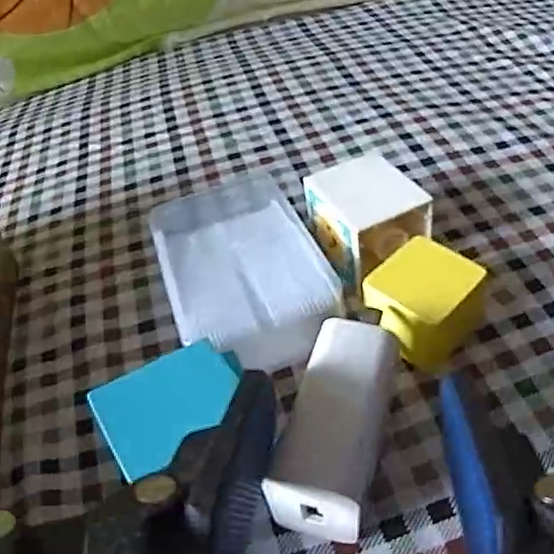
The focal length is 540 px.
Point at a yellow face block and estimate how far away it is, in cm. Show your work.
Position in the image: (427, 289)
Edge pixels: (385, 261), (468, 334)
Apparent size = sqrt((468 - 385)^2 + (334 - 261)^2) = 111 px
Physical size ≈ 3.5 cm
Distance = focal length * physical size / apparent size = 540 * 3.5 / 111 = 17.0 cm
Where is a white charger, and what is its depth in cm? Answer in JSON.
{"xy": [328, 450], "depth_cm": 11.3}
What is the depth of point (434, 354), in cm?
16.3
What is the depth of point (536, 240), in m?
0.21
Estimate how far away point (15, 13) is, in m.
0.29
